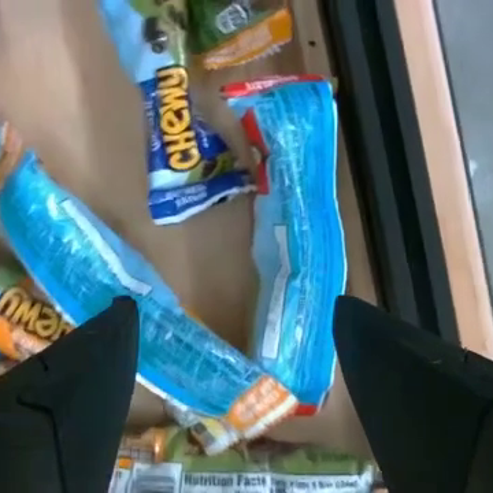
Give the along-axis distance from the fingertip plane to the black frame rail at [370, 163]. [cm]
6.0
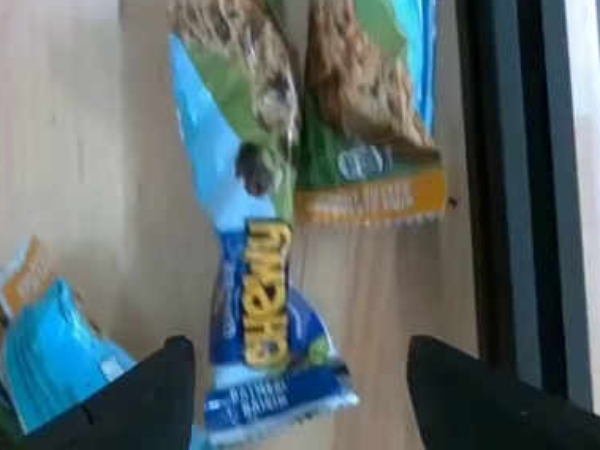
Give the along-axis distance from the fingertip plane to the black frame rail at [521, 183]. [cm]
3.8
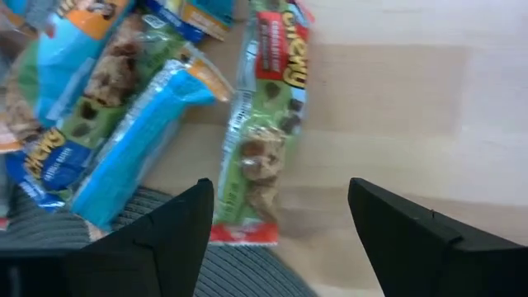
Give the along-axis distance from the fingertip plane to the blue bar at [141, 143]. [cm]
2.9
